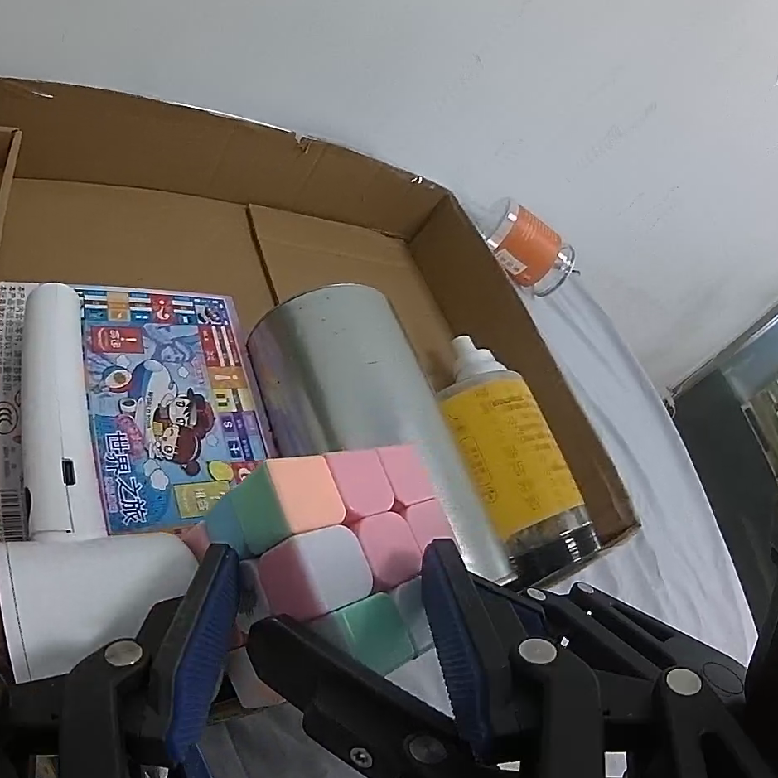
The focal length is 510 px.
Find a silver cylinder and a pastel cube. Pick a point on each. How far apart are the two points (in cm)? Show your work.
Silver cylinder: pixel (339, 375), depth ≈ 22.6 cm
Pastel cube: pixel (311, 573), depth ≈ 11.0 cm
Offset in the image plane ≈ 5.3 cm
Depth offset = 22.6 − 11.0 = 11.6 cm
Total distance = √(offset in the image plane² + depth offset²) = √(5.3² + 11.6²) = 12.8 cm
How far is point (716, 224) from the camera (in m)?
0.911
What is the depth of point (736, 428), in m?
2.093
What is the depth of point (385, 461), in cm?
13.9
